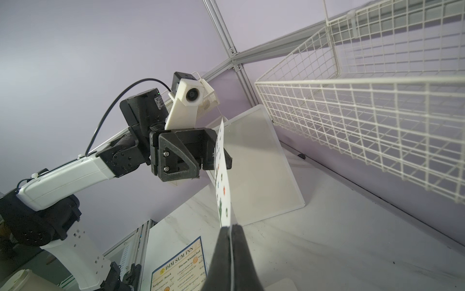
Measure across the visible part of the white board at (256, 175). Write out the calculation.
Real size ≈ 30.6 cm
Opposite edges: (233, 118), (272, 216)
Size in pixels = sqrt((272 - 233)^2 + (216 - 118)^2) = 105 px
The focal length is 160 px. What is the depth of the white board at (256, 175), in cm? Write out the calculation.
Depth = focal length * real size / size in pixels = 160 * 30.6 / 105 = 46.6 cm
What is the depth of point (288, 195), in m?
0.47
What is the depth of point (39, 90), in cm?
54.5
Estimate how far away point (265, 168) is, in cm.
46.2
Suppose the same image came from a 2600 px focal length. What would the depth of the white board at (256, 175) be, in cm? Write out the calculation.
Depth = focal length * real size / size in pixels = 2600 * 30.6 / 105 = 757.7 cm
